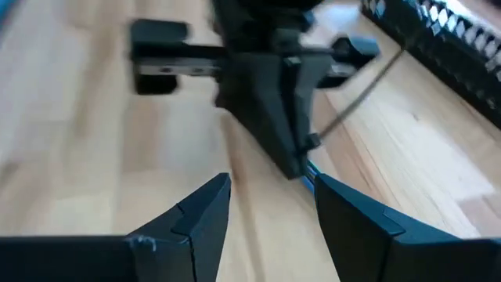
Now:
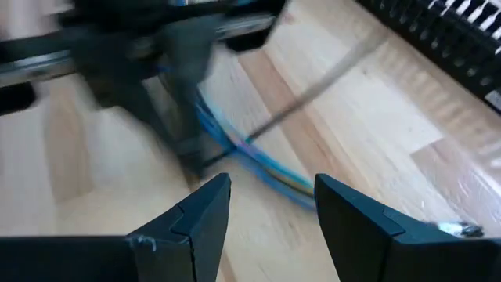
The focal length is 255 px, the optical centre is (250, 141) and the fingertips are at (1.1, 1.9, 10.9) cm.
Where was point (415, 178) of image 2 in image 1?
[461, 225]
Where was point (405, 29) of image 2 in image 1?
[462, 86]
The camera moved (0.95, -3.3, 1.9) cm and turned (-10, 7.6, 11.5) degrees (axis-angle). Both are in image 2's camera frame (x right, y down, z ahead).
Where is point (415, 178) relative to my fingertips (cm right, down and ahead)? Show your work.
In image 1: (461, 225)
Lens distortion: small
With the camera's turn undone = (461, 225) rotated by (10, -7.6, -11.5) degrees = (412, 138)
Shift in y = 138 − 178 = -40 px
Pixels from centre = 138 − 141 = -3 px
Depth = (focal length × move down − pixels from centre × move ahead) ÷ shift = (255 × (-3.3) − (-3) × 1.9) ÷ (-40) = (-841.5 − (-5.7)) ÷ (-40) = -835.8 ÷ (-40) = 20.9 cm
Right of the camera ≈ 13.7 cm
Down from the camera ≈ 3.0 cm
From the fingertips = (right, down, depth) − fingertips = (13.7, 3.0, 20.9) − (1.1, 1.9, 10.9) = (12.6, 1.1, 10.0) cm
If I closed now, would that point be between the fingertips? no
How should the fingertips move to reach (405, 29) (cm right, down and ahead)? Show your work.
In image 1: (462, 86)
Lens distortion: small
With the camera's turn undone = (462, 86) rotated by (10, -7.6, -11.5) degrees = (403, 7)
Shift in y = 7 − 29 = -22 px
Pixels from centre = 7 − 141 = -134 px
Depth = (focal length × move down − pixels from centre × move ahead) ÷ shift = (255 × (-3.3) − (-134) × 1.9) ÷ (-22) = (-841.5 − (-254.6)) ÷ (-22) = -586.9 ÷ (-22) = 26.7 cm
Right of the camera ≈ 16.5 cm
Down from the camera ≈ -11.9 cm
From the fingertips = (right, down, depth) − fingertips = (16.5, -11.9, 26.7) − (1.1, 1.9, 10.9) = (15.4, -13.8, 15.8) cm
If I closed now, would that point be between the fingertips? no
